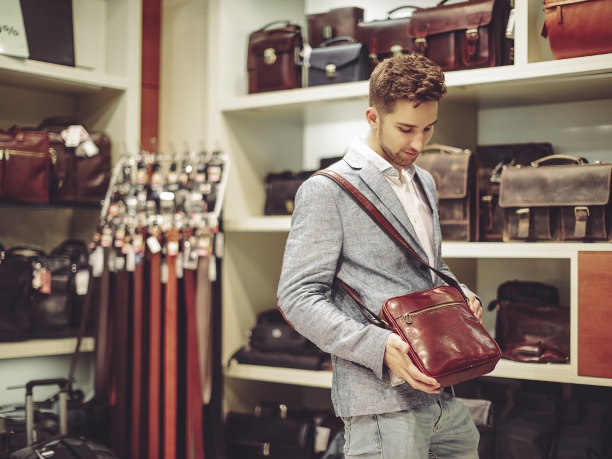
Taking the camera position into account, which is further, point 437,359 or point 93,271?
point 93,271

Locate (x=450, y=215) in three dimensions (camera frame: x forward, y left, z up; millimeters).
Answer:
(2667, -606, 59)

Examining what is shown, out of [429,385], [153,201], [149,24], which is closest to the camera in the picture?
[429,385]

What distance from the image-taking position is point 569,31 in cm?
234

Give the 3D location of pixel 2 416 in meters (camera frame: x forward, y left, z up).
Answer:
(2.76, 1.30, -0.80)

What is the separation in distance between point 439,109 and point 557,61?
60 cm

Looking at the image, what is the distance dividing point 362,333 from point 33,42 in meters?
2.35

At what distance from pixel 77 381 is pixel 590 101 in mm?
2927

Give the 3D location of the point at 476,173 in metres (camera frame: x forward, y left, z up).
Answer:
(2.71, -0.72, 0.24)

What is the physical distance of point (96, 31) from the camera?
3427 mm

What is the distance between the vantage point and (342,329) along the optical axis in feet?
5.22

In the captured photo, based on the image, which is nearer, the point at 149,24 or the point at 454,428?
the point at 454,428

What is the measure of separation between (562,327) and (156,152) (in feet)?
7.72

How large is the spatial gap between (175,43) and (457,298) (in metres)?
2.59

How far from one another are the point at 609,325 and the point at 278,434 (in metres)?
1.53

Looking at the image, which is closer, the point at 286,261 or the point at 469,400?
the point at 286,261

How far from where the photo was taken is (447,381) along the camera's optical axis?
5.21 feet

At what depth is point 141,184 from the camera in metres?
3.05

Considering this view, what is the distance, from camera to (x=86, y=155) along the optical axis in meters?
3.12

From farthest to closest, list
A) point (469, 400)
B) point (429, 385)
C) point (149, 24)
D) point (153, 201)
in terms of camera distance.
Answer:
1. point (149, 24)
2. point (153, 201)
3. point (469, 400)
4. point (429, 385)

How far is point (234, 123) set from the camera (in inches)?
128

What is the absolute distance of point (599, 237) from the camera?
93.4 inches

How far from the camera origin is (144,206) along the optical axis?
119 inches
